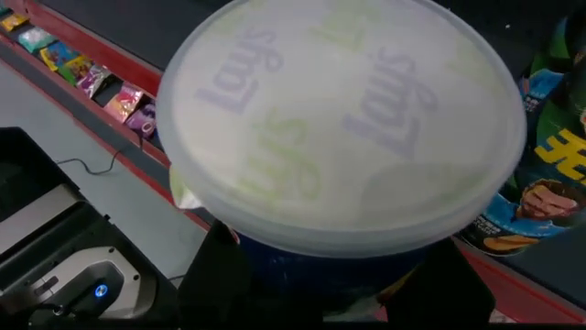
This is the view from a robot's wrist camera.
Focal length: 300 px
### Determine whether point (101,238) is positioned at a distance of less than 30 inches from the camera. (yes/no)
yes

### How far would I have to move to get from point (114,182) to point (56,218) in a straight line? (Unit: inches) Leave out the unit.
41

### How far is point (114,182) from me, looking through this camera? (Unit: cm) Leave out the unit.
138

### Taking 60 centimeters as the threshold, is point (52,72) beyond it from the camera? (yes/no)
yes

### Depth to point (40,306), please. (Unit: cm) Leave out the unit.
38

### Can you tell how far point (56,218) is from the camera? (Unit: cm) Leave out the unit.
45

